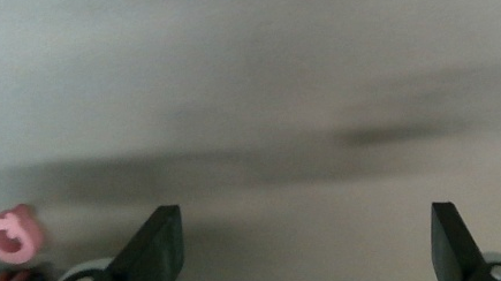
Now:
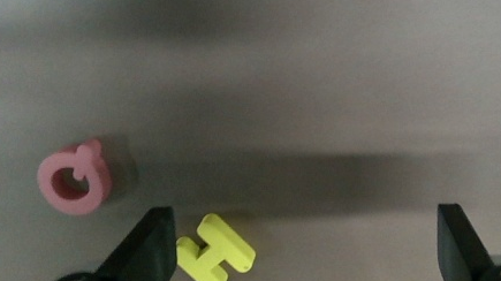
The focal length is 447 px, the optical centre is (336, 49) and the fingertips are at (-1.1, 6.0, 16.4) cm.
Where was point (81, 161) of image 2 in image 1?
[11, 224]
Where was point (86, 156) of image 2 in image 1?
[14, 220]
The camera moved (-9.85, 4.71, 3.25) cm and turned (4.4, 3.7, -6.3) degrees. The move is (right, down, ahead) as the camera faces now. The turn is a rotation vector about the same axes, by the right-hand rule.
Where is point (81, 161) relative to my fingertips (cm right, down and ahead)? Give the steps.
Same point in image 1: (11, 224)
Lens distortion: small
Corrected for the turn = (11, 224) rotated by (-4.4, -3.7, 6.3) degrees = (-68, 233)
Disparity in x = -68 - 81 = -149 px
Pixels from centre = -68 - 336 = -404 px
Depth = (focal length × move right - pixels from centre × move ahead) / disparity = (447 × (-9.85) - (-404) × 3.25) / (-149) = (-4402.95 - (-1313)) / (-149) = -3089.95 / (-149) = 20.7 cm
Right of the camera ≈ -12.0 cm
Down from the camera ≈ 5.3 cm
From the fingertips = (right, down, depth) - fingertips = (-12.0, 5.3, 20.7) - (-1.1, 6.0, 16.4) = (-10.9, -0.7, 4.3) cm
Between the fingers? no
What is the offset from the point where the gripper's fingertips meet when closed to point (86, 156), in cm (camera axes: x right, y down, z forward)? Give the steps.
Same point in image 1: (14, 220)
Lens distortion: small
Corrected for the turn = (14, 220) rotated by (-4.4, -3.7, 6.3) degrees = (-64, 229)
Disparity in x = -64 - 86 = -150 px
Pixels from centre = -64 - 336 = -400 px
Depth = (focal length × move right - pixels from centre × move ahead) / disparity = (447 × (-9.85) - (-400) × 3.25) / (-150) = (-4402.95 - (-1300)) / (-150) = -3102.95 / (-150) = 20.7 cm
Right of the camera = (x - centre x) × depth / focal length = (86 - 336) × 20.7 / 447 = -11.6 cm
Down from the camera = (y - centre y) × depth / focal length = (156 - 49) × 20.7 / 447 = 5.0 cm
From the fingertips = (right, down, depth) - fingertips = (-11.6, 5.0, 20.7) - (-1.1, 6.0, 16.4) = (-10.5, -1.0, 4.3) cm
Between the fingers? no
